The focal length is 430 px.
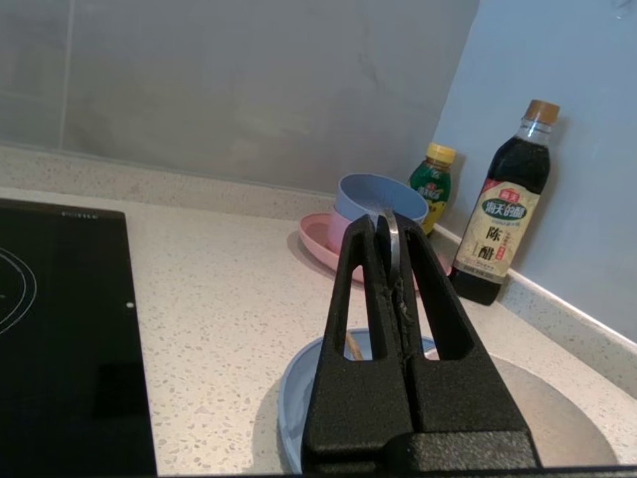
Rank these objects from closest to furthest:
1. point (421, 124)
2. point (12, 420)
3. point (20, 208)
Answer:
point (12, 420), point (20, 208), point (421, 124)

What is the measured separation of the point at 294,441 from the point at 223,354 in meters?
0.104

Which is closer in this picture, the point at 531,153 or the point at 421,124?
the point at 531,153

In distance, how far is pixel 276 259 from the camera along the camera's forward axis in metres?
0.494

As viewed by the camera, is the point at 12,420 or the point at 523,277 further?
the point at 523,277

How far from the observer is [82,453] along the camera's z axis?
0.209 meters

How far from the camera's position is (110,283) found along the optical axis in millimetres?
356

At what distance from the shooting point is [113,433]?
0.224 metres

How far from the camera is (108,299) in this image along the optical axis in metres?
0.334

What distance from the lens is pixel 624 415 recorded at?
37.3 cm

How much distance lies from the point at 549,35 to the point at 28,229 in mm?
610

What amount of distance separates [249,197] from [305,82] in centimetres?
17.3

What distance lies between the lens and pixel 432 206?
2.112ft

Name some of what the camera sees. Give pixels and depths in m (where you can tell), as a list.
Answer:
- thin silver spoon handle (393, 243)
- pink plate (316, 243): 0.531 m
- pink bowl (339, 230)
- small blue bowl (372, 196): 0.576 m

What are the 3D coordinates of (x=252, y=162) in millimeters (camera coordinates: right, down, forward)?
(-91, -106, 609)

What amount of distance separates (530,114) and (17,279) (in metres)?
0.511

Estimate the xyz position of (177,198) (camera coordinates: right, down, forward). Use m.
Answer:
(-0.181, -0.052, 0.573)

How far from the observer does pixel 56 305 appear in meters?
0.311
